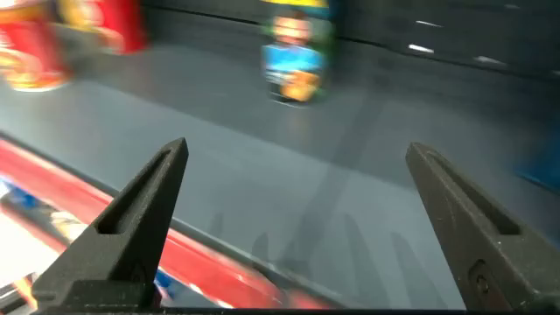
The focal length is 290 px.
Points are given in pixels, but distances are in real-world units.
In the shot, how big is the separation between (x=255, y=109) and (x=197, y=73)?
132mm

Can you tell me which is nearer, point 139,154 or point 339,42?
point 139,154

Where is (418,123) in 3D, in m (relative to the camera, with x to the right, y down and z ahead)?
(0.177, -0.041, 0.365)

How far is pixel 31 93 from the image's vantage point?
1.287ft

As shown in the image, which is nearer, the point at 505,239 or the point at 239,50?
the point at 505,239

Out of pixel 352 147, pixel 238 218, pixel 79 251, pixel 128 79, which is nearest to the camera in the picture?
pixel 79 251

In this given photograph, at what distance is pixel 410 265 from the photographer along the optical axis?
0.741 feet

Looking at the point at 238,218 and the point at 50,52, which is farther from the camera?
the point at 50,52

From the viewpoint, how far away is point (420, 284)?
215 mm

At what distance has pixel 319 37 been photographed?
1.111 feet

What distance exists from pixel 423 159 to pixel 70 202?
1.052 feet

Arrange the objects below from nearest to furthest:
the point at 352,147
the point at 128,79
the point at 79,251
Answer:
the point at 79,251 → the point at 352,147 → the point at 128,79

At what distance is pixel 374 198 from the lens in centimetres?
27.5

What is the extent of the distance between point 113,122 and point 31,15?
0.523 feet

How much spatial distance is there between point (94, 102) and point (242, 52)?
0.752 ft

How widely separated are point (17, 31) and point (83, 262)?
1.367ft

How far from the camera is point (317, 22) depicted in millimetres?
324

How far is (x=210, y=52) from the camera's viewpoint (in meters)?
0.482

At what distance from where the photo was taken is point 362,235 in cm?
24.4

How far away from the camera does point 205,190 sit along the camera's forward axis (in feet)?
0.897

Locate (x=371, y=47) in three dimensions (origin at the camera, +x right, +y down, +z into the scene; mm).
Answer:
(125, -148, 390)

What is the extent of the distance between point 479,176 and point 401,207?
0.107 m

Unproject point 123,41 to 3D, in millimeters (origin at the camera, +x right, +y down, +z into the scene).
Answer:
(-254, -186, 463)
